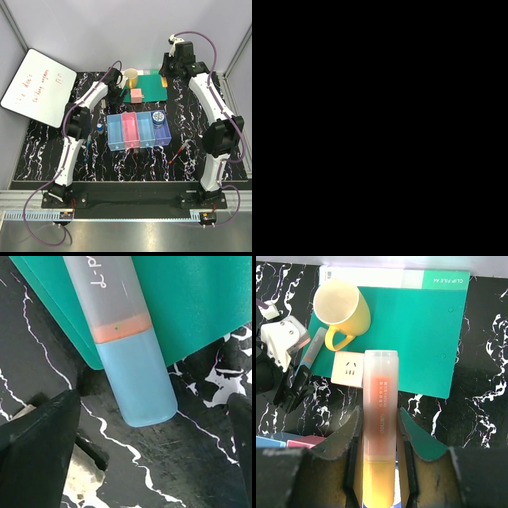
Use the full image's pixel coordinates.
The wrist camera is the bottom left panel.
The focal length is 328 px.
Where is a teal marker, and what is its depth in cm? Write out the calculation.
Location: (107, 274)
Edge pixels: (75, 291), (135, 269)
Span in the image = sqrt((135 - 75)^2 + (291 - 269)^2) = 64 px
Real span ≈ 2.3 cm
Depth = focal length * real span / span in the image = 328 * 2.3 / 64 = 11.8 cm
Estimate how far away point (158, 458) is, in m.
0.168
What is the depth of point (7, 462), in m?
0.079
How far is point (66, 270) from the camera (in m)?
0.132
